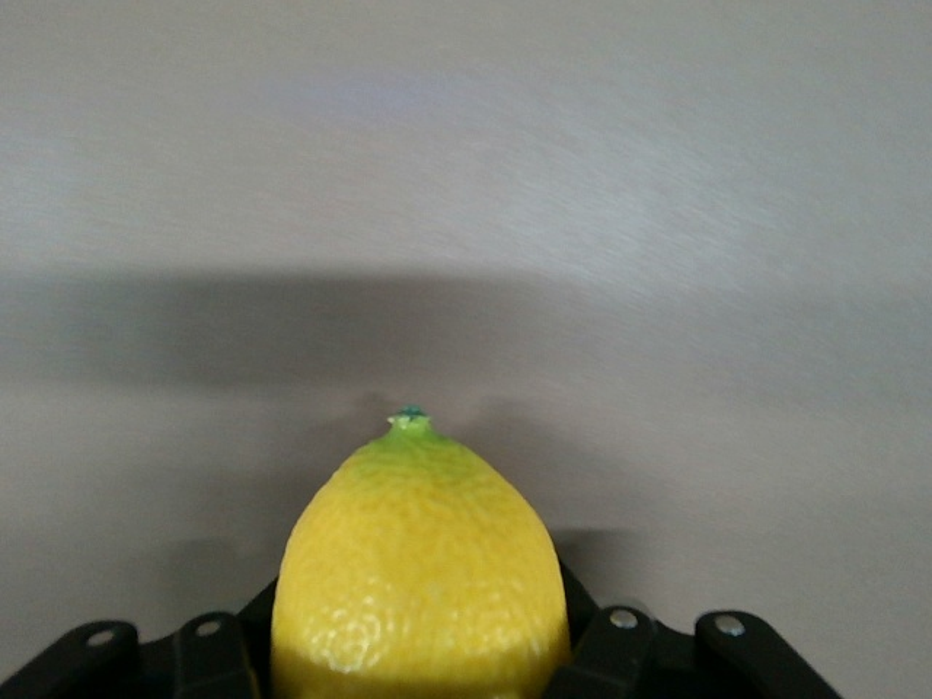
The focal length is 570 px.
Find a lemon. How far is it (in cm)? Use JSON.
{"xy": [418, 590], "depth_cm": 9.5}
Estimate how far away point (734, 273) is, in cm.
14.4
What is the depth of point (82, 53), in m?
0.135
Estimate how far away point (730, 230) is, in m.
0.142
